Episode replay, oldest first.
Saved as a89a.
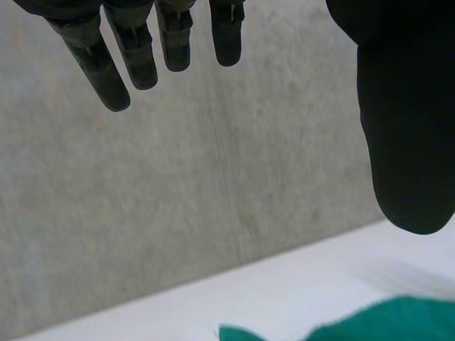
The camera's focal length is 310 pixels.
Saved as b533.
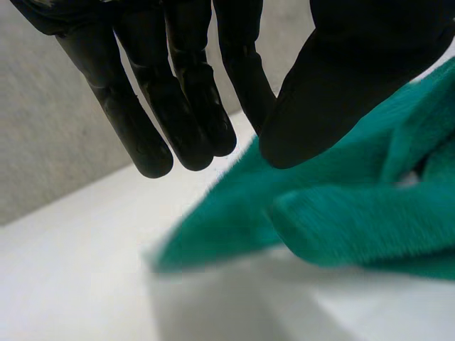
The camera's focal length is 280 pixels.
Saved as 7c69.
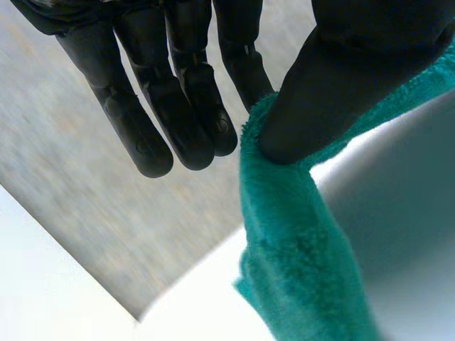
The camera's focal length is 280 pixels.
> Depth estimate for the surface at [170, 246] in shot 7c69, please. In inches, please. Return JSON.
{"result_in": 24.5}
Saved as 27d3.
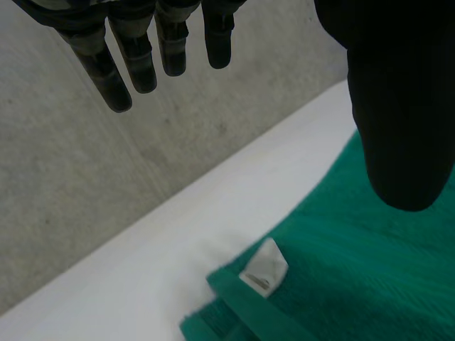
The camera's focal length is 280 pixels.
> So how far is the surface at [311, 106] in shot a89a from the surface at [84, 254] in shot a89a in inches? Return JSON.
{"result_in": 24.3}
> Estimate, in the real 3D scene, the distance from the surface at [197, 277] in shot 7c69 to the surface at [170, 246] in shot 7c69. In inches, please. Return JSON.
{"result_in": 3.7}
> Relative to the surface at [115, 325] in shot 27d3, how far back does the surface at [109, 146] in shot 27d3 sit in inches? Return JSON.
{"result_in": 8.8}
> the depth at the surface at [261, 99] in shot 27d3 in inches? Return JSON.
{"result_in": 29.4}
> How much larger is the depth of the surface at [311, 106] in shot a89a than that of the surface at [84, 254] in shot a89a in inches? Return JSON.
{"result_in": 4.9}
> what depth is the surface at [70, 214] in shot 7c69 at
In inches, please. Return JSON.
{"result_in": 23.0}
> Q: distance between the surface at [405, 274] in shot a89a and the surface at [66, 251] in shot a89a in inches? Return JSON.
{"result_in": 27.3}
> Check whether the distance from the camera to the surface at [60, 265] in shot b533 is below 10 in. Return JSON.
{"result": false}
